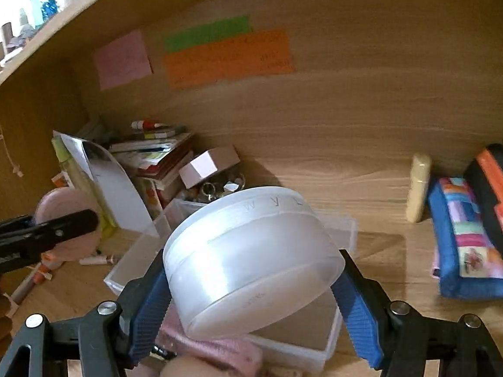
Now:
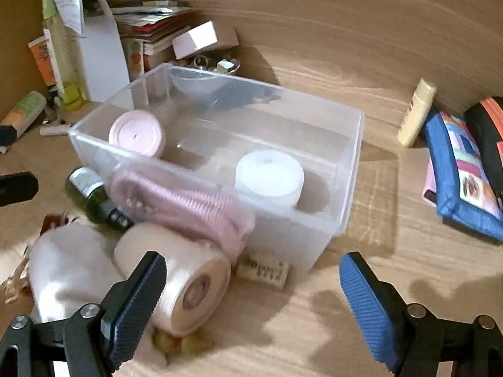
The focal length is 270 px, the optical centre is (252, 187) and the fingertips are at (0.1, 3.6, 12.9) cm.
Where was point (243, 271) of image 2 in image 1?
out of view
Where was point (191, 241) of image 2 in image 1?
[215, 371]
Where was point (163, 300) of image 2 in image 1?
out of view
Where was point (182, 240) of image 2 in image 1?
[208, 370]
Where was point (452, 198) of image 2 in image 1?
[453, 281]
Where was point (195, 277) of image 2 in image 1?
out of view
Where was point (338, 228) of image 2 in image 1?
[327, 356]
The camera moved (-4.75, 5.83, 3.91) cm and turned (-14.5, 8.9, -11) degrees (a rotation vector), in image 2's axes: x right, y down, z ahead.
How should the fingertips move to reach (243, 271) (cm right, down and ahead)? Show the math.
Same point in image 1: out of view, so can't triangulate
Depth by eye ≈ 20.8 cm
Right of the camera ≈ -0.7 cm
Down from the camera ≈ 6.8 cm
From the fingertips = (right, down, depth) − fingertips = (-0.7, 6.8, 20.8) − (0.1, 3.6, 12.9) = (-0.8, 3.2, 7.9) cm
Between the fingers? no
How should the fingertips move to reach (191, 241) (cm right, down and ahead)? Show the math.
Same point in image 1: (215, 371)
Lens distortion: too large to triangulate
Depth by eye ≈ 17.1 cm
Right of the camera ≈ -4.0 cm
Down from the camera ≈ 3.6 cm
From the fingertips = (right, down, depth) − fingertips = (-4.0, 3.6, 17.1) − (0.1, 3.6, 12.9) = (-4.1, 0.0, 4.2) cm
Between the fingers? no
